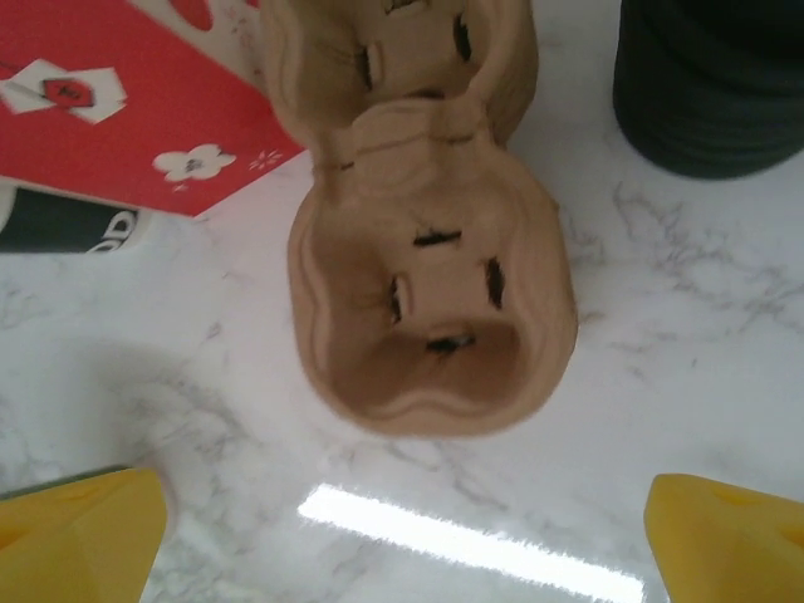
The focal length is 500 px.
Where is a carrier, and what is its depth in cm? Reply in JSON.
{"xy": [427, 302], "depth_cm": 21.9}
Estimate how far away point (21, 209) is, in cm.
24.8
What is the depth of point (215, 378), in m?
0.32
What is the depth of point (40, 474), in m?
0.37
